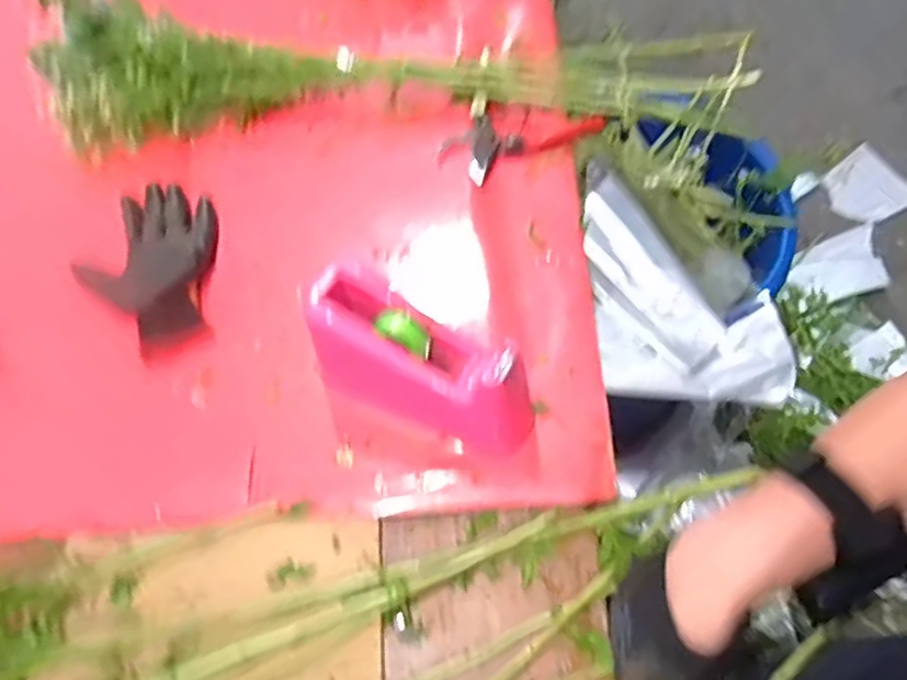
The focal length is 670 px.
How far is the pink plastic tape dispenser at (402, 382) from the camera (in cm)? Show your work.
Endpoints: (306, 305), (532, 431)
Real span ≈ 22.5 cm
Apparent span = √((532 − 306)² + (431 − 305)²) = 259 px
Depth = focal length × real span ÷ apparent span = 670 × 22.5 ÷ 259 = 58.2 cm
